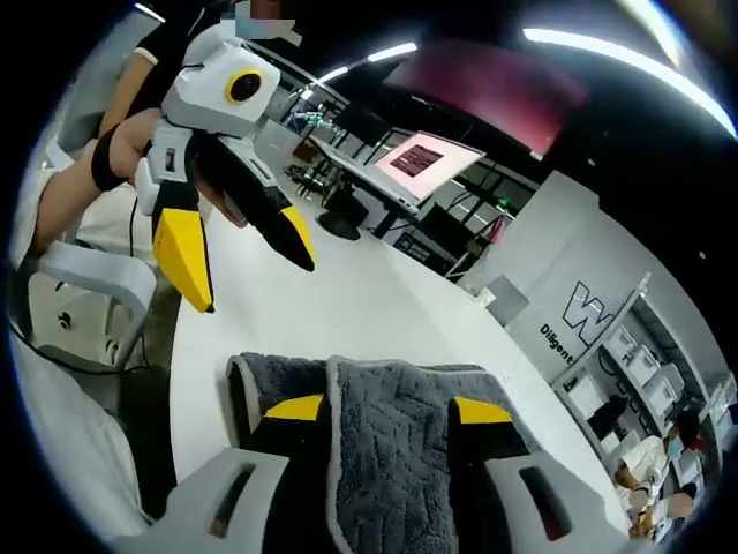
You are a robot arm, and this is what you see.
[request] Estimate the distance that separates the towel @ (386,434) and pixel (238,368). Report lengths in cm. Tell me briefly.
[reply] Around 10.0 cm.
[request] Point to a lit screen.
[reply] (421,156)
